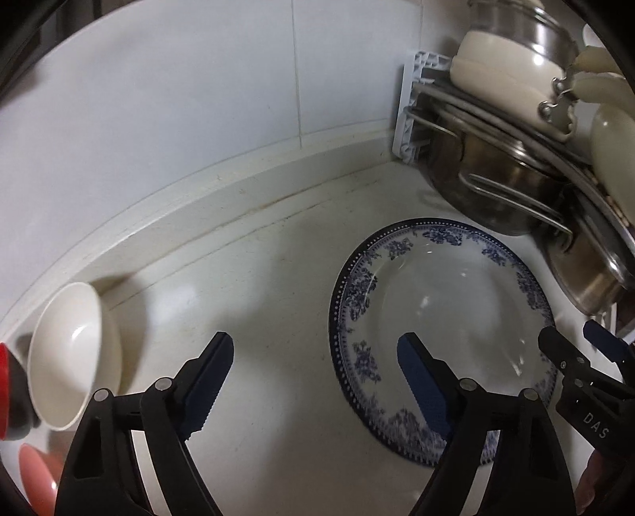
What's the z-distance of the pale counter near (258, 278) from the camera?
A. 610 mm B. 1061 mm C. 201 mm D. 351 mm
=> C.
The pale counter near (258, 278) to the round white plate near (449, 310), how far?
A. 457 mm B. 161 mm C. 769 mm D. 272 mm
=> B.
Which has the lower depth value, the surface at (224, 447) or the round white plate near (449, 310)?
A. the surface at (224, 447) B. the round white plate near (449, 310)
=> A.
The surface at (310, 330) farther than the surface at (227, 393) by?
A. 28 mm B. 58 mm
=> A.
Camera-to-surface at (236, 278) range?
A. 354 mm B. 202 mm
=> B.
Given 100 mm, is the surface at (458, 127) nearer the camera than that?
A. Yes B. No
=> B.
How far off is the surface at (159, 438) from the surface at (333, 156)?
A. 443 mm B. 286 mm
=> B.
